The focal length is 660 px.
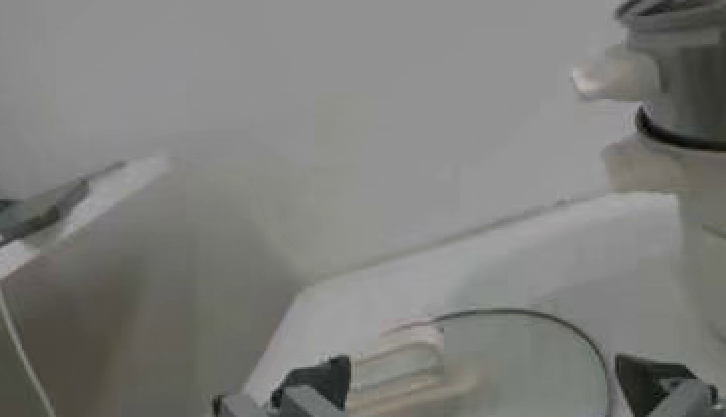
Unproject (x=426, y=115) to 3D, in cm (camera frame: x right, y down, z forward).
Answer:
(7.3, -10.4, 74.2)

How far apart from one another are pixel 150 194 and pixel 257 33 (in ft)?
0.79

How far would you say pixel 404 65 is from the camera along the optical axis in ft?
2.39

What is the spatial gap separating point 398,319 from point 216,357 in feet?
1.15

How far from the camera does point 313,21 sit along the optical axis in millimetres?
730

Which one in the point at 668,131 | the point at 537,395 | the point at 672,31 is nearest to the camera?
the point at 672,31

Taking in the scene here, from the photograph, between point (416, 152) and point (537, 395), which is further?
point (416, 152)

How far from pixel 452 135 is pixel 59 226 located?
1.325 feet

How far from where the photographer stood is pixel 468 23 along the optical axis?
27.53 inches

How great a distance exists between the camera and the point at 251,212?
819 mm

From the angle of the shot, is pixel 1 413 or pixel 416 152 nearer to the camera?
pixel 416 152

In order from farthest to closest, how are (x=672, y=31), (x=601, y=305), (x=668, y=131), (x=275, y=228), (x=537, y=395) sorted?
1. (x=275, y=228)
2. (x=601, y=305)
3. (x=537, y=395)
4. (x=668, y=131)
5. (x=672, y=31)

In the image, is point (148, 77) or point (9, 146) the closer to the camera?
point (148, 77)

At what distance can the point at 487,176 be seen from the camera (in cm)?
75.1

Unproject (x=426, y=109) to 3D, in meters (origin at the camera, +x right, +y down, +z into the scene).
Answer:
(0.073, -0.110, 0.739)

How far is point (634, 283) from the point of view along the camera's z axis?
1.734 feet

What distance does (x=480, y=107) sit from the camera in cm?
72.7

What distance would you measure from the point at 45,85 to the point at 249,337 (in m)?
0.38

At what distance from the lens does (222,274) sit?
854 mm

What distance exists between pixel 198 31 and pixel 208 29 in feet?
0.04

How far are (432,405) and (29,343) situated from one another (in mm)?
684

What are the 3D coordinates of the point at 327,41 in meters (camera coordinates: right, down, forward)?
(-0.036, -0.182, 0.735)

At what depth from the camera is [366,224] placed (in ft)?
2.62
